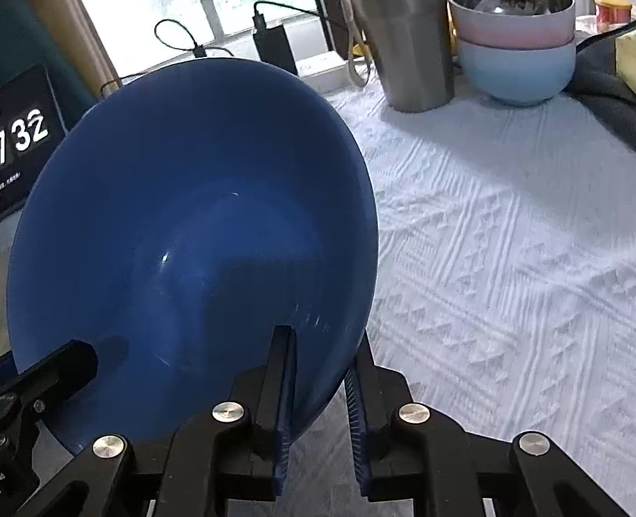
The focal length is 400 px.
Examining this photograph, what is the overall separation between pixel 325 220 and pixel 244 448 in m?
0.095

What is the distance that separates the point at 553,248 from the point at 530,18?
178 mm

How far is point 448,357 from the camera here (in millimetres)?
183

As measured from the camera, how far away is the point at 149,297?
18.5 cm

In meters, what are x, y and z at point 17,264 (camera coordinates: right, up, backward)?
(-0.138, -0.006, -0.143)

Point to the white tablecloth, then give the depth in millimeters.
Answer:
(546,262), 200 millimeters

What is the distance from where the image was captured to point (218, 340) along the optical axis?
0.583 ft

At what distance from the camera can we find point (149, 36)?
1.674 m

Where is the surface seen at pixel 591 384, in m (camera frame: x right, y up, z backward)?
(0.128, -0.062, -0.147)

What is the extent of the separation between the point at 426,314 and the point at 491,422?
69mm

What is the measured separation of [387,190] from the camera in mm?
283

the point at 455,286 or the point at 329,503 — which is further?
the point at 455,286

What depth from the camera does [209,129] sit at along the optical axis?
16.4cm

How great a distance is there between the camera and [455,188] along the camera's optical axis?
26.4cm

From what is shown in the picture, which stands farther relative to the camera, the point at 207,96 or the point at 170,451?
the point at 207,96

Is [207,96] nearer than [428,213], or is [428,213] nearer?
[207,96]

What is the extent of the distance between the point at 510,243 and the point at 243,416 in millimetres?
195

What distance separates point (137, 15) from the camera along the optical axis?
1.578 meters
